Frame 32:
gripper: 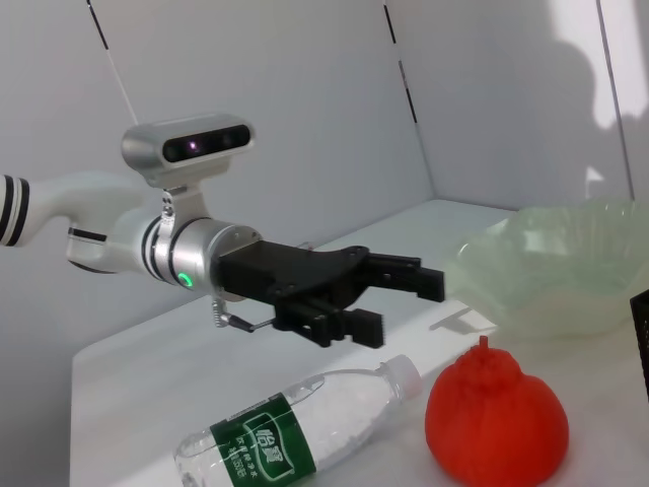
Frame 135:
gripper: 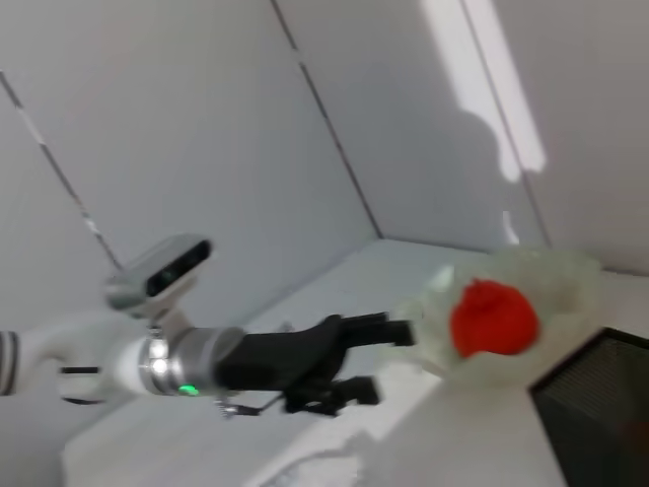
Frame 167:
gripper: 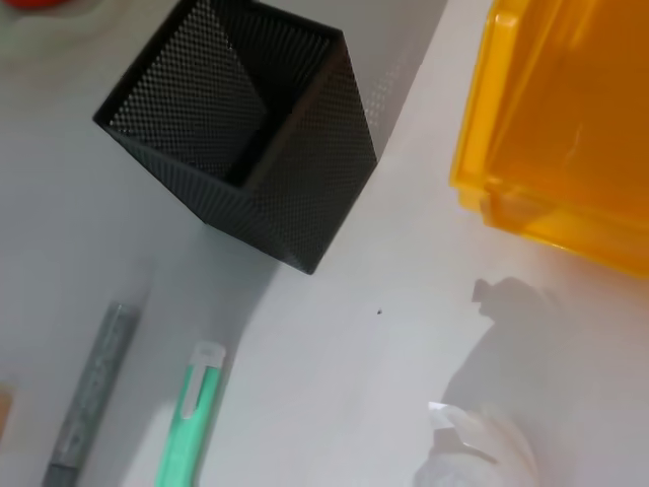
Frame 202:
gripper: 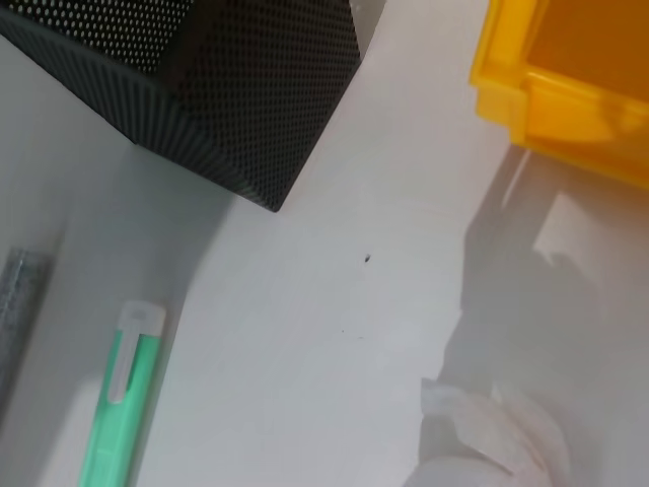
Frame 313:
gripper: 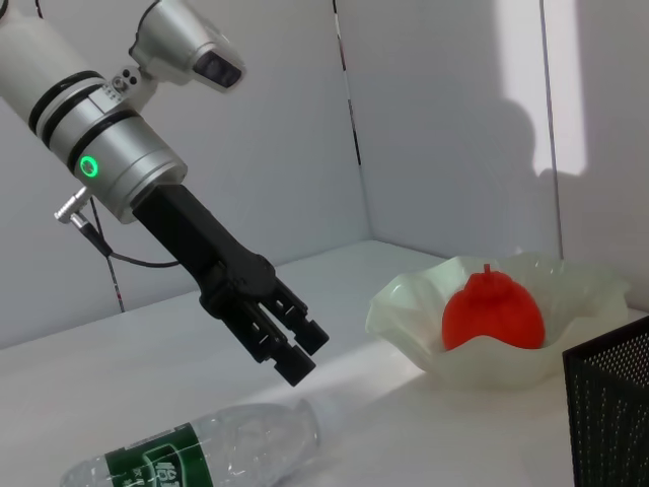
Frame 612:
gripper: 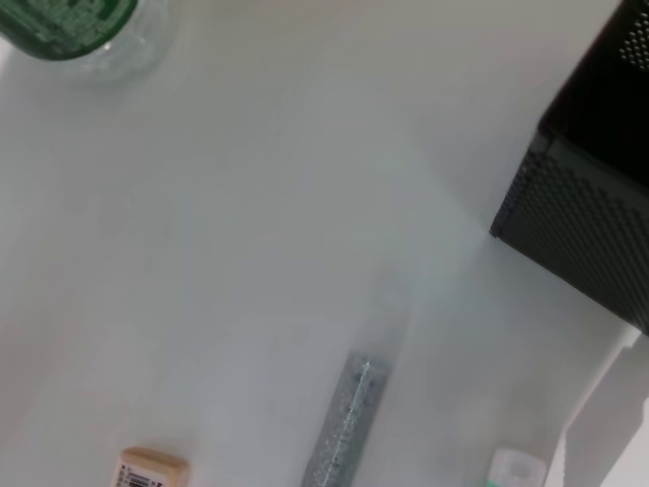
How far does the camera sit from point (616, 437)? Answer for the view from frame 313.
0.280 metres.

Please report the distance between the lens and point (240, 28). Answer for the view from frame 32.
0.860 metres.

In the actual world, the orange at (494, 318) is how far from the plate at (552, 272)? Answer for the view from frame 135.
0.107 metres.

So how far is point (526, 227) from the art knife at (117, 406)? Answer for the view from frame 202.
0.158 metres.

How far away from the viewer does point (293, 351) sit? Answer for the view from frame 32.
0.632 metres.

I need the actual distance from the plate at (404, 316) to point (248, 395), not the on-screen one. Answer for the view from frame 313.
0.161 metres.

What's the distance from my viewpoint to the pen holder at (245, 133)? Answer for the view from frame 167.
0.324 metres.

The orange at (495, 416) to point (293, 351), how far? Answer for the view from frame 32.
0.310 metres.

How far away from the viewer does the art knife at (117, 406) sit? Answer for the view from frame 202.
0.217 metres.

